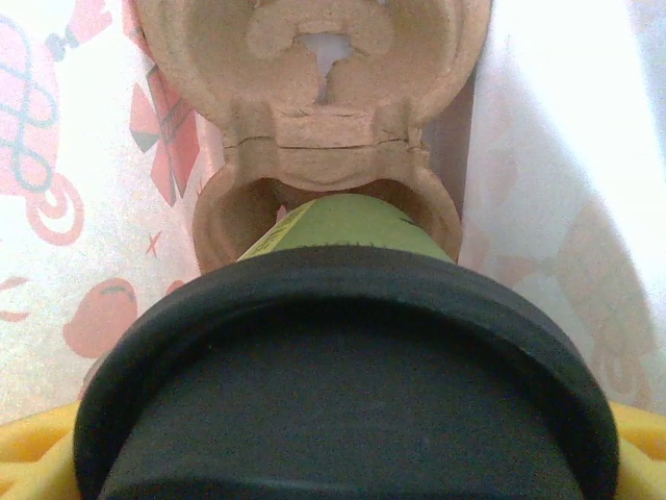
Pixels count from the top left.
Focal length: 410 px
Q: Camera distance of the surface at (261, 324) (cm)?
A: 6.4
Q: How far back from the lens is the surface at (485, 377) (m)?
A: 0.061
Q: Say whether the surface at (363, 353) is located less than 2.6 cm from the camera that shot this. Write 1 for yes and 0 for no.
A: 0
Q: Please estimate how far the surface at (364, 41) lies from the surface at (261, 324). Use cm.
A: 13.9
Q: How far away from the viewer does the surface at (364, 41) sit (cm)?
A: 16.1
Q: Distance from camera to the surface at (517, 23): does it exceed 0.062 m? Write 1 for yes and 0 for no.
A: 1
